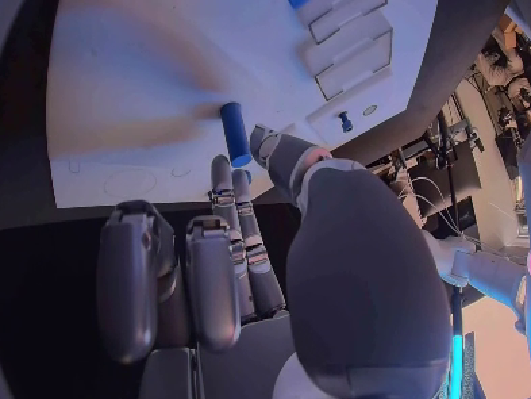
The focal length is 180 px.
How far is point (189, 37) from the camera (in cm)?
7.6
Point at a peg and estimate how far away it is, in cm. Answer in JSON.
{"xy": [234, 135], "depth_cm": 12.0}
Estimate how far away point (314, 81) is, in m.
0.15
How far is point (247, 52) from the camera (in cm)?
10.3
